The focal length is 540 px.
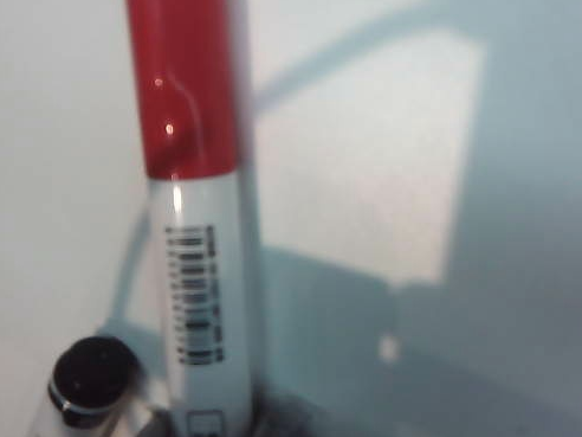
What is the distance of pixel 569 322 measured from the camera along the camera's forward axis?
0.251 ft

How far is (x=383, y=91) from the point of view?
78 mm

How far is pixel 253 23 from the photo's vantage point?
0.084m

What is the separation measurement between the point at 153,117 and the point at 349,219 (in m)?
0.034

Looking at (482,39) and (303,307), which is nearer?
(482,39)

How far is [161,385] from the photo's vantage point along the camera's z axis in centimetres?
11.3

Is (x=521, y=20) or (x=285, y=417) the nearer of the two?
(x=521, y=20)

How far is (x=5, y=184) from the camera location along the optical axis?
11.8 cm

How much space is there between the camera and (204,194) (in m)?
0.081

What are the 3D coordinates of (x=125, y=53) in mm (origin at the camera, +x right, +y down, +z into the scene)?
(-30, -30, 95)

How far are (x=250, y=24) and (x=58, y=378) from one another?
0.078m

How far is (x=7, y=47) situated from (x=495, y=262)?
0.100m

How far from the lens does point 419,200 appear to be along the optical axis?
80 millimetres

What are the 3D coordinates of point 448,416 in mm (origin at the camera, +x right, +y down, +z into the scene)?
(25, 31, 88)

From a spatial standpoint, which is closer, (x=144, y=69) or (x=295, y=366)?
(x=144, y=69)

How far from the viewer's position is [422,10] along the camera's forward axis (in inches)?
2.89

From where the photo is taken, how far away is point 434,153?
0.078 meters

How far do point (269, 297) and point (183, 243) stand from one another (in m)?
0.021

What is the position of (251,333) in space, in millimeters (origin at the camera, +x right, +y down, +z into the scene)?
(-7, 21, 99)

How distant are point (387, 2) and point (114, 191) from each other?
0.204 ft

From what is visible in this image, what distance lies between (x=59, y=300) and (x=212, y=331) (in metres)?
0.051
